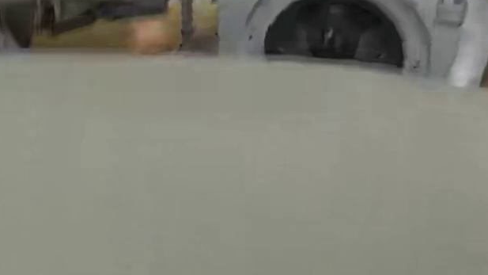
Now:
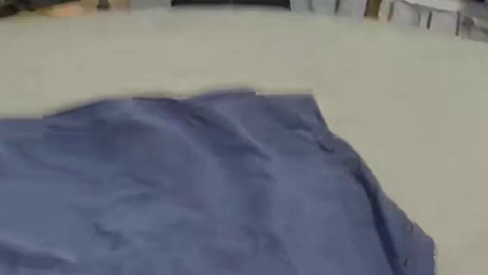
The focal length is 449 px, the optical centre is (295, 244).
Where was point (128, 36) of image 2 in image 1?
[213, 114]
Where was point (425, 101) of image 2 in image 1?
out of view
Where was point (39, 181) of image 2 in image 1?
out of view
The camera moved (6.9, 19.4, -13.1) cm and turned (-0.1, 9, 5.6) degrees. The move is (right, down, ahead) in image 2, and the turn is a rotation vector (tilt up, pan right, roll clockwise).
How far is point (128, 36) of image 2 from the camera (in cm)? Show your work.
In image 1: (213, 114)
Lens distortion: too large to triangulate
Depth ~ 66.7 cm
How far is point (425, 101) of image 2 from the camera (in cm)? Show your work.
In image 1: out of view, so can't triangulate
Depth ~ 53.6 cm
